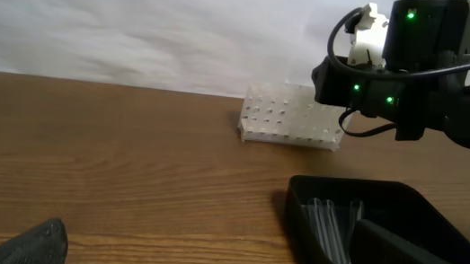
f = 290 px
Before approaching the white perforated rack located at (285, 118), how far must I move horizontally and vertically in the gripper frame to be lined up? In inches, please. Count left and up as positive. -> -4.3, -5.1
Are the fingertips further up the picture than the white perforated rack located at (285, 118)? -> no
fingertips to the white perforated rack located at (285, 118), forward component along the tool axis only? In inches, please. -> 15.2
